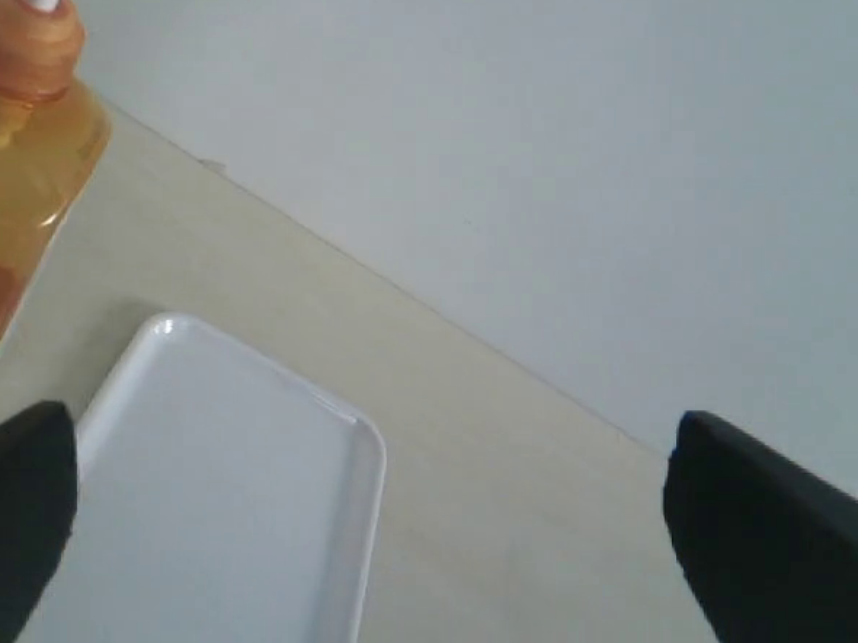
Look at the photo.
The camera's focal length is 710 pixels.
Taken left-right from the claw, the translucent orange soap bottle is located 118 mm left.
The along-axis distance from the fingertips to the translucent orange soap bottle works out to 134 mm.
In the wrist view, the vertical jog that puts the tool tip in line with the translucent orange soap bottle is 31 mm up.
